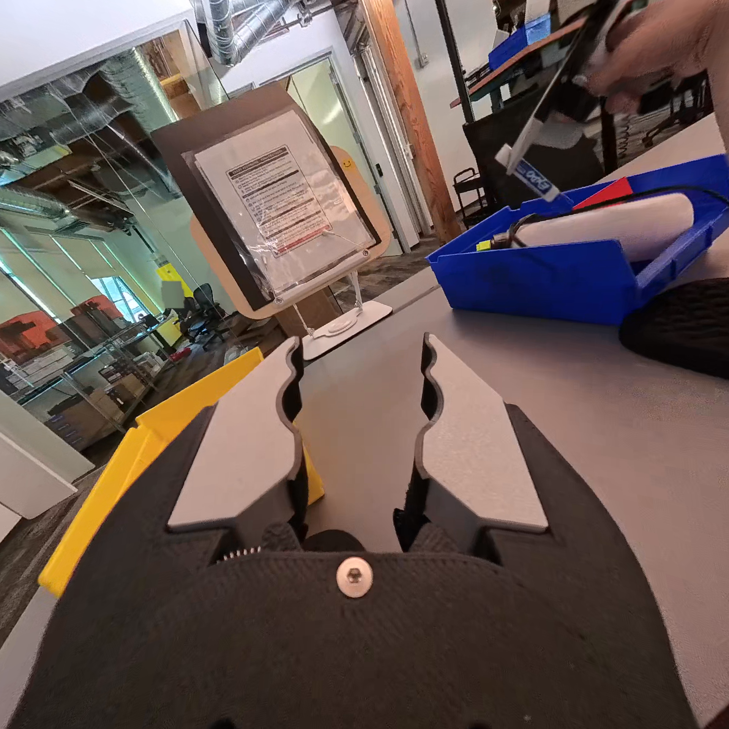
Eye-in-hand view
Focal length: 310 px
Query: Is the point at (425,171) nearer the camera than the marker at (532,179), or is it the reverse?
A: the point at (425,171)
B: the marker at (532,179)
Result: B
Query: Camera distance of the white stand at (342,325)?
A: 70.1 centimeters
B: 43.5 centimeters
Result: A
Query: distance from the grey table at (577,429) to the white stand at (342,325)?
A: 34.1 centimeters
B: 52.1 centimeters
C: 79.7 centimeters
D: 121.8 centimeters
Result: B
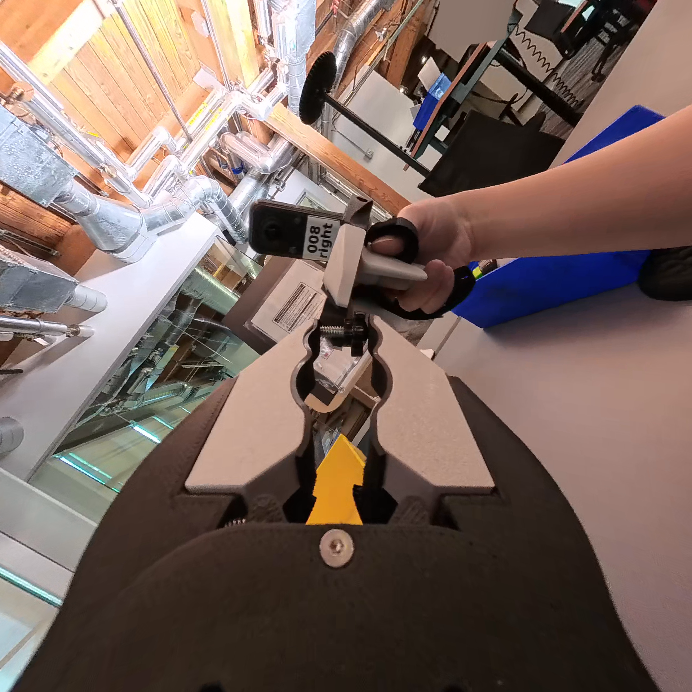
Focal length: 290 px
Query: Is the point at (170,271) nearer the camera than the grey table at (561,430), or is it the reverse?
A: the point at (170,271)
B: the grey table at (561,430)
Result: B
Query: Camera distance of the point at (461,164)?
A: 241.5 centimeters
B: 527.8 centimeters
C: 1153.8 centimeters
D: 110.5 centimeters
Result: D
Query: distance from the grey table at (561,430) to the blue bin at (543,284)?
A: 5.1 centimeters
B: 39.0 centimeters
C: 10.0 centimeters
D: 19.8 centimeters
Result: D
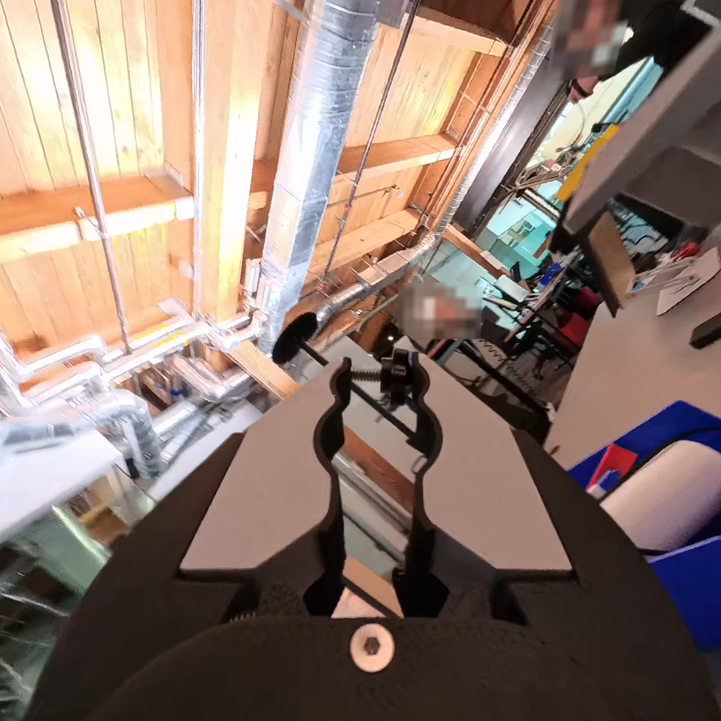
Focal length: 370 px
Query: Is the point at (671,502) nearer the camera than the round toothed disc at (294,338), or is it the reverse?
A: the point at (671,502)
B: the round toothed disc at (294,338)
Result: A
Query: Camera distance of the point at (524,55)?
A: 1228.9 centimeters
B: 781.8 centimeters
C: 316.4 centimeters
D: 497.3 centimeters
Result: D
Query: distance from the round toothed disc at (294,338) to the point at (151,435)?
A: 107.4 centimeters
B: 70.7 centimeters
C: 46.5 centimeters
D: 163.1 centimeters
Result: D
